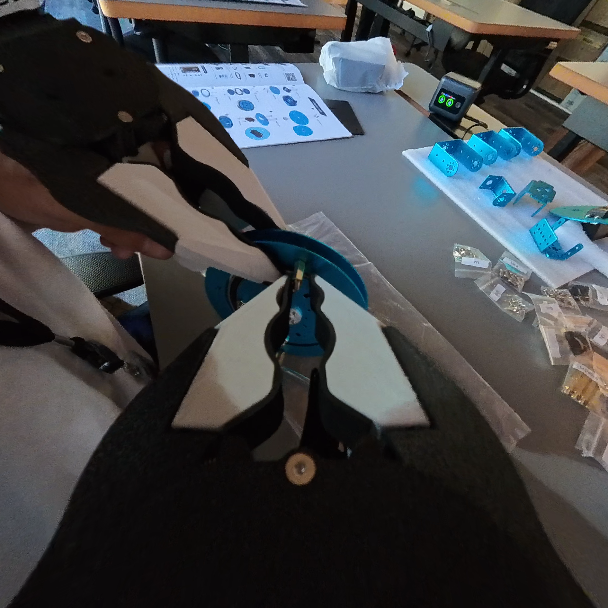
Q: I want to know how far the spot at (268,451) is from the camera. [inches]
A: ~7.7 in
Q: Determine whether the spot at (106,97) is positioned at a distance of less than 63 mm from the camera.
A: no
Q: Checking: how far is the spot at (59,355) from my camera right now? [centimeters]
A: ~17.8 cm
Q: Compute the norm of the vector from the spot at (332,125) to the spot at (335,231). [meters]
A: ~0.273 m
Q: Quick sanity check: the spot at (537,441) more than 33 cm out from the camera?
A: no
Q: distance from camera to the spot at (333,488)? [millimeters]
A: ~49 mm
